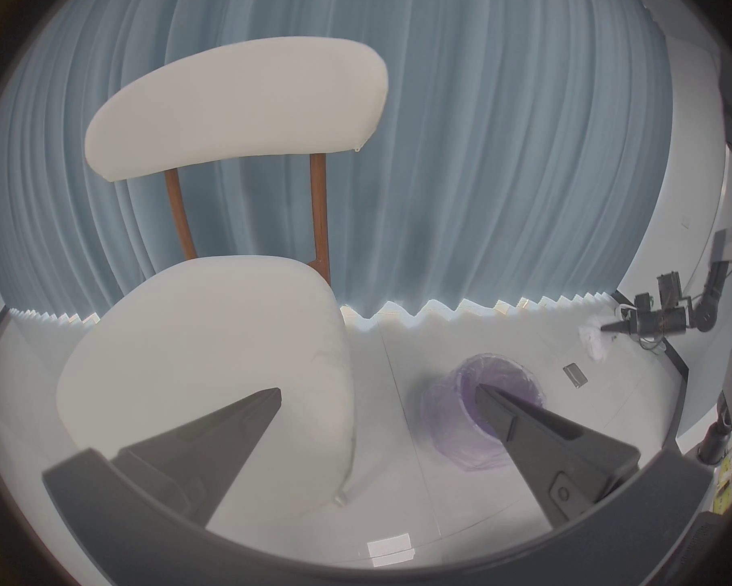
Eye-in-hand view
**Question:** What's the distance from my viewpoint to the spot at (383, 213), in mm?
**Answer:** Looks like 567 millimetres.

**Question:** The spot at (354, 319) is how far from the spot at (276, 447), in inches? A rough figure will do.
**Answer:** ~29 inches

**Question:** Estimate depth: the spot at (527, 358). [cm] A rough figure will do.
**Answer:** The spot at (527, 358) sits about 74 centimetres away.

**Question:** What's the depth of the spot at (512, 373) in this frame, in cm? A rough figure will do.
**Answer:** Around 45 centimetres.

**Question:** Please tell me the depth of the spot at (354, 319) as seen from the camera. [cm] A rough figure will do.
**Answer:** Approximately 87 centimetres.

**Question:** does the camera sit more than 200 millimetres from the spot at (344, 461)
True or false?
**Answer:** false

